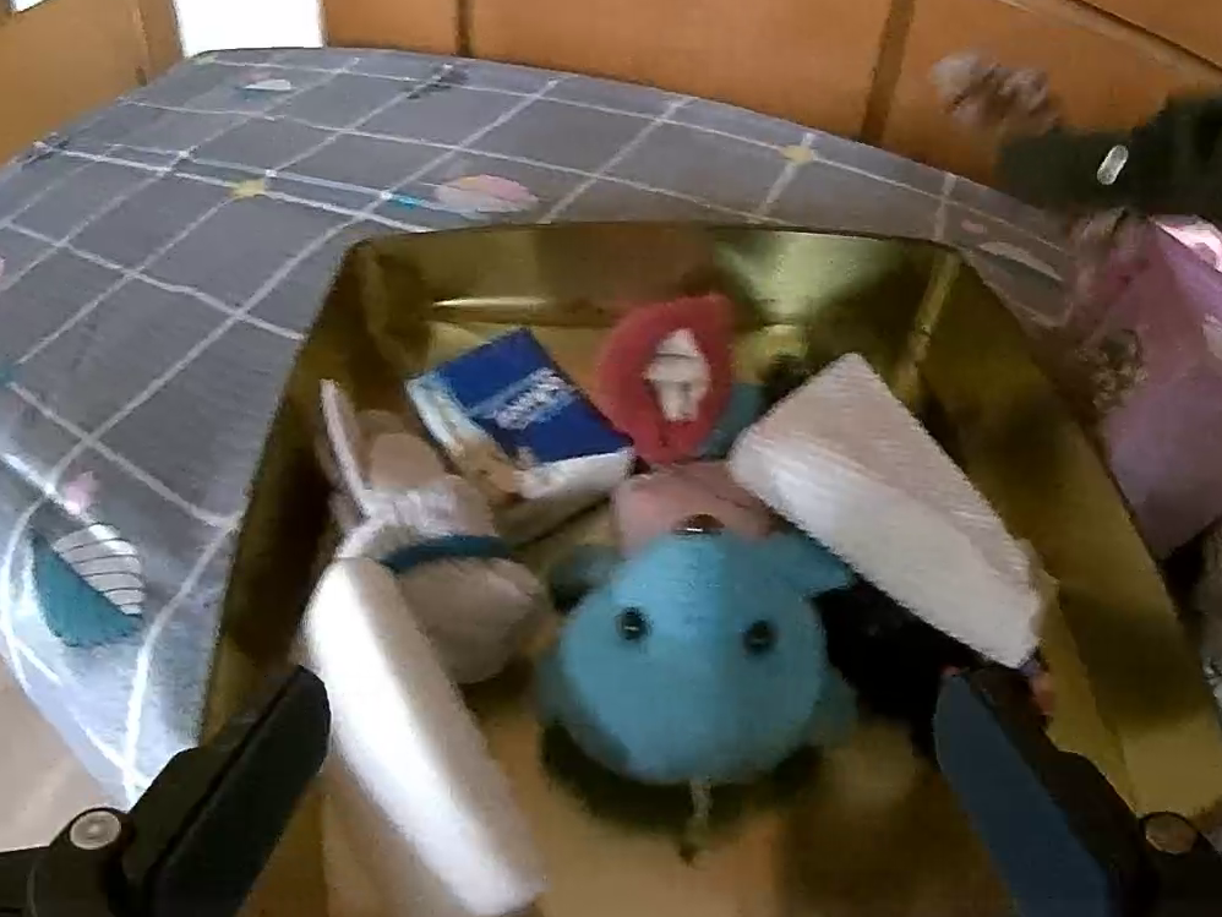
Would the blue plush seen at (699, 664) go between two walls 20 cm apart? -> Yes
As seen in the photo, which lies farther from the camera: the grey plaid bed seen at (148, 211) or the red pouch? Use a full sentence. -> Looking at the grey plaid bed and the red pouch, the one further back is the grey plaid bed.
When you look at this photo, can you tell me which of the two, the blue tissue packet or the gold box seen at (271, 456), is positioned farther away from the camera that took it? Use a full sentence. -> Of the blue tissue packet and the gold box seen at (271, 456), the more distant from the viewpoint is the blue tissue packet.
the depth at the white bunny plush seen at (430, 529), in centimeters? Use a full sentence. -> The white bunny plush seen at (430, 529) lies at roughly 21.1 cm from the camera.
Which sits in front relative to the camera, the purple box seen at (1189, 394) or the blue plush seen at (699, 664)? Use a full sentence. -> Between the purple box seen at (1189, 394) and the blue plush seen at (699, 664), the one closer to the camera is the blue plush.
